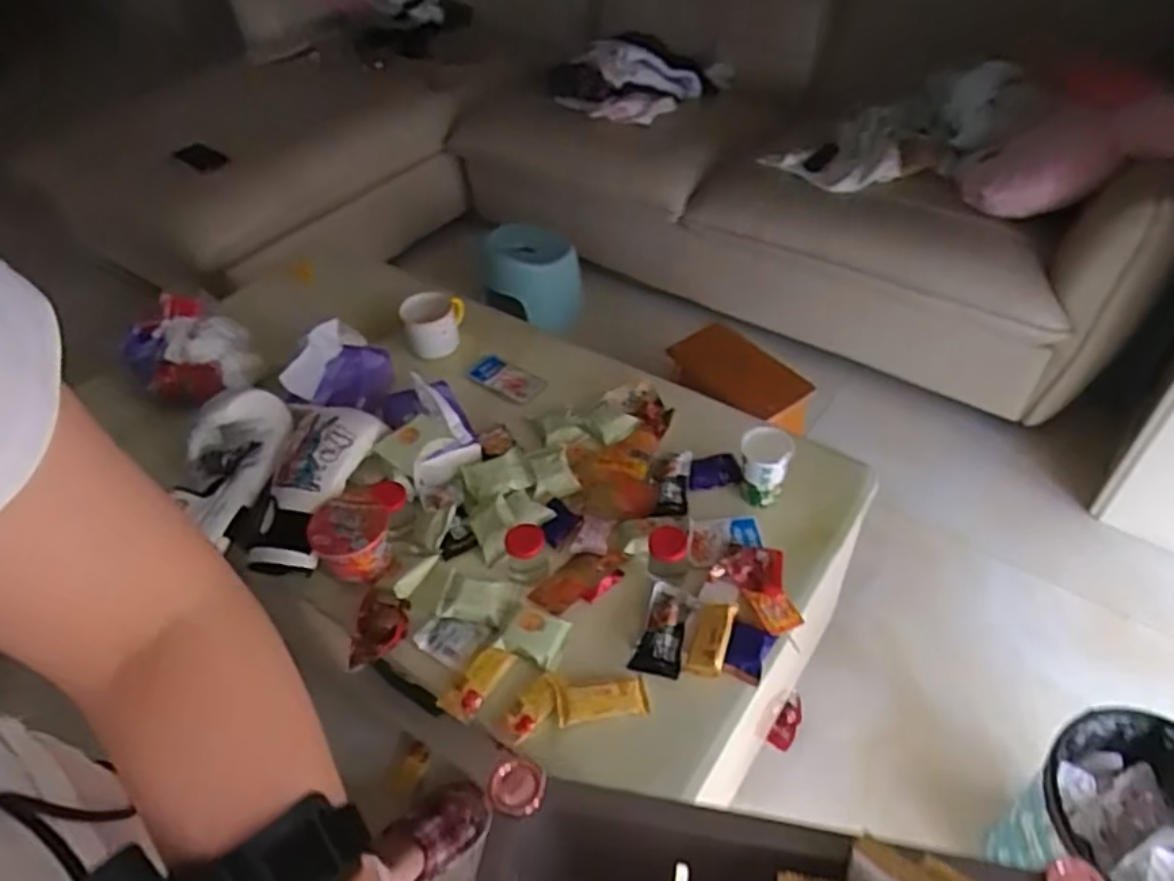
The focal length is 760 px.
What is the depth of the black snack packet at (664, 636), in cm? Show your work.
Opposite edges: (679, 589), (651, 675)
Real span: about 10.6 cm
Apparent span = sqrt((679 - 651)^2 + (675 - 589)^2) = 90 px
Distance from the camera = focal length * real span / apparent span = 760 * 10.6 / 90 = 89.5 cm
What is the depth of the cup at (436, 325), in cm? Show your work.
Opposite edges: (432, 290), (432, 360)
Real span: about 11.8 cm
Apparent span = 360 - 290 = 70 px
Distance from the camera = focal length * real span / apparent span = 760 * 11.8 / 70 = 128.1 cm
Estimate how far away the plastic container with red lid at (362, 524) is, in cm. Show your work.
Opposite edges: (358, 486), (358, 582)
Real span: about 12.4 cm
Apparent span = 582 - 486 = 96 px
Distance from the camera = focal length * real span / apparent span = 760 * 12.4 / 96 = 98.2 cm
